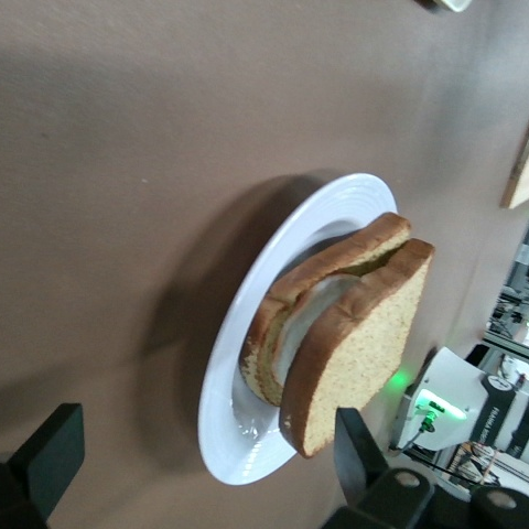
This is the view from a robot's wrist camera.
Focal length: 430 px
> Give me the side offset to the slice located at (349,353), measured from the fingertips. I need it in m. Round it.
right: 0.07 m
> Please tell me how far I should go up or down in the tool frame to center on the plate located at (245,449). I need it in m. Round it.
down: 0.06 m
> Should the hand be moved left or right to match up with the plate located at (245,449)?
right
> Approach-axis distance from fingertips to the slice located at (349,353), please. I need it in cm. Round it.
7 cm
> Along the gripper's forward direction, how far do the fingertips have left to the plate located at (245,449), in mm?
107 mm
